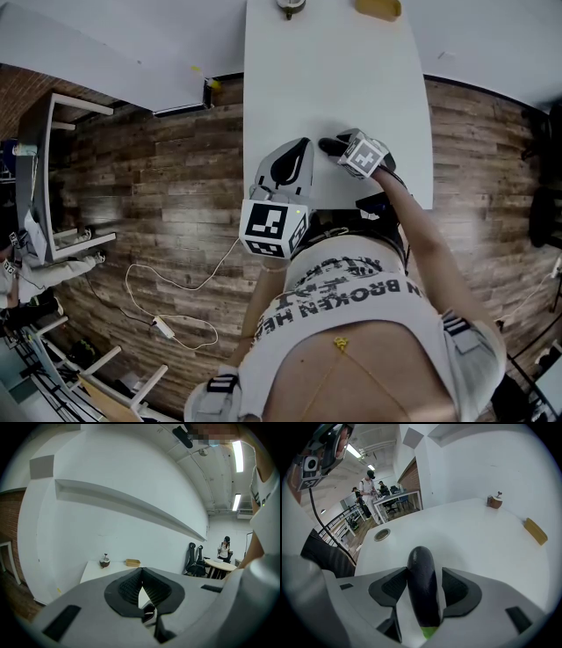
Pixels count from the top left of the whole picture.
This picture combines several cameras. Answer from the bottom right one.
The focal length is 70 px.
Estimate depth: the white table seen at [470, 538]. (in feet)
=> approx. 0.5 feet
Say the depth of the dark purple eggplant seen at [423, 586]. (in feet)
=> approx. 0.3 feet
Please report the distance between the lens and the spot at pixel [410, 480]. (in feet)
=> approx. 7.0 feet
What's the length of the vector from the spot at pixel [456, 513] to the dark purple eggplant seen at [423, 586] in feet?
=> approx. 1.0 feet
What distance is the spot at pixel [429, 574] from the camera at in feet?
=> approx. 0.3 feet
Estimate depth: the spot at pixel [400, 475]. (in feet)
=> approx. 9.2 feet
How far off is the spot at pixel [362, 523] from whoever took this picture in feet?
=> approx. 9.9 feet
